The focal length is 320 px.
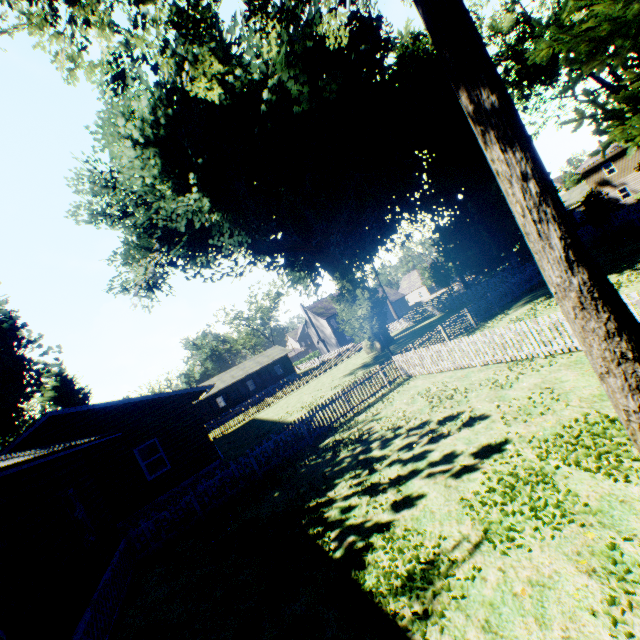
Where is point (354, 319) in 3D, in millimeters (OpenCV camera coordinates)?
(2483, -36, 23031)

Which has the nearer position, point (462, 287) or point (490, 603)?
point (490, 603)

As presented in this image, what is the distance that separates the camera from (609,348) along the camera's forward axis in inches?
181

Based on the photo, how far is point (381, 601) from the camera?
480 centimetres

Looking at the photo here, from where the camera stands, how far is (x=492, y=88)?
4621 millimetres

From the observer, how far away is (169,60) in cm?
741

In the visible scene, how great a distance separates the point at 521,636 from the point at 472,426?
5.27 meters

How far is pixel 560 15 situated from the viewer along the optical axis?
29.2ft

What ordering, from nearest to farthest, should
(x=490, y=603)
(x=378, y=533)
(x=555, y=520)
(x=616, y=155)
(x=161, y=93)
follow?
(x=490, y=603), (x=555, y=520), (x=378, y=533), (x=161, y=93), (x=616, y=155)

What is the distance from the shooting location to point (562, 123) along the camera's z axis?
32.2ft

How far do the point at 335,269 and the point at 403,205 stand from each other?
31.5ft

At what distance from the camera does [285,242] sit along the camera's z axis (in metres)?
32.8

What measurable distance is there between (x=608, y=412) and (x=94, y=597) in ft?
39.7

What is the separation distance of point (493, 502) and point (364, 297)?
1674 centimetres

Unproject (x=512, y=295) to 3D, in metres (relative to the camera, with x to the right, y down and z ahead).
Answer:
(13.11, -1.67, 21.80)

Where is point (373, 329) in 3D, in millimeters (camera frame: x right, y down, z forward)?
(3608, 641, 21578)

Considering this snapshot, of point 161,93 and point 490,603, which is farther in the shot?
point 161,93

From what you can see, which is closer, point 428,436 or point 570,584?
point 570,584

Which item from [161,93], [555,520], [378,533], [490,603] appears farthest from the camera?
[161,93]

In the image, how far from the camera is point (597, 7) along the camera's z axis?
794cm

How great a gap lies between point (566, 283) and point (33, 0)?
34.2 feet

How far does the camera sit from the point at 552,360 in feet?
31.8

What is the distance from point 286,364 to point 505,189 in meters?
49.6
